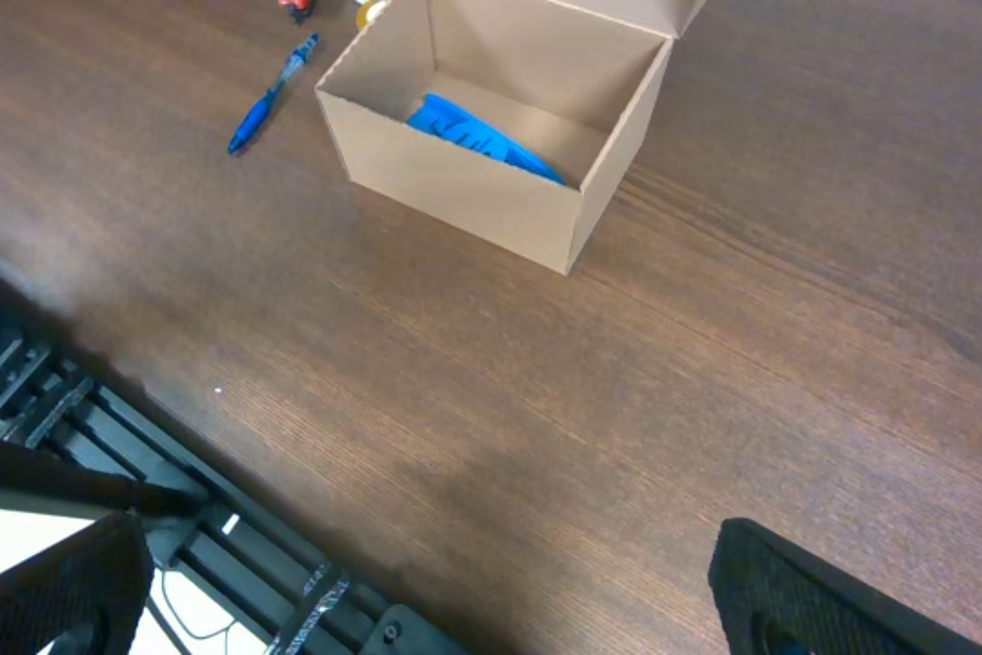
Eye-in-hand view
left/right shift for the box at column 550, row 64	8.6 centimeters to the right
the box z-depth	44.7 centimeters
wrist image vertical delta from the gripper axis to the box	6.6 centimeters up
